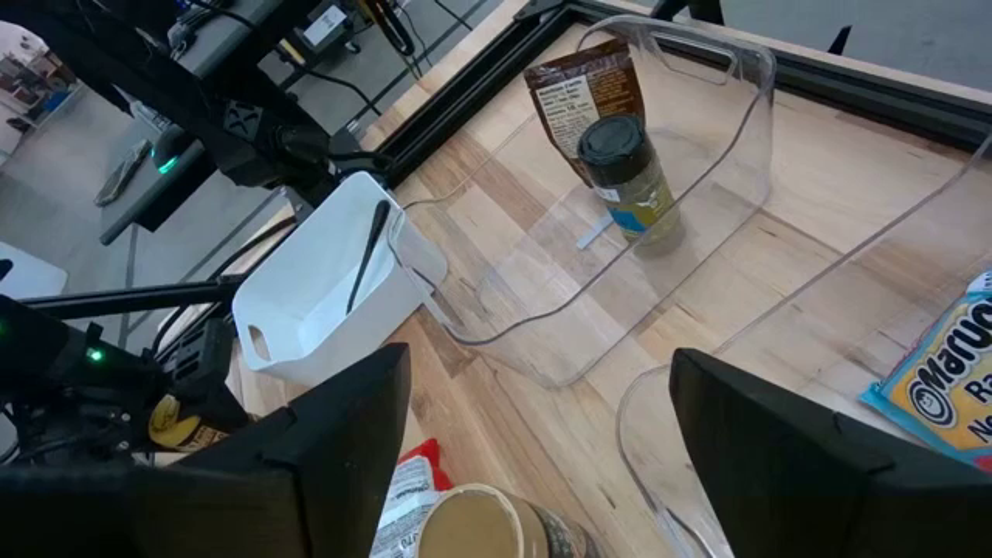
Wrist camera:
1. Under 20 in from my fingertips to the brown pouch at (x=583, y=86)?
yes
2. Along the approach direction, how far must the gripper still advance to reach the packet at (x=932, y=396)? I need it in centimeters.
9.5
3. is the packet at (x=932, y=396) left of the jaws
no
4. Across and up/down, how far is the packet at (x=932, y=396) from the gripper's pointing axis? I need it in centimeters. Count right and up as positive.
(18.5, -7.1)
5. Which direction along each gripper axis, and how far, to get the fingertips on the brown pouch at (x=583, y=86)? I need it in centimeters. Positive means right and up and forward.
(5.3, 6.0, 29.5)
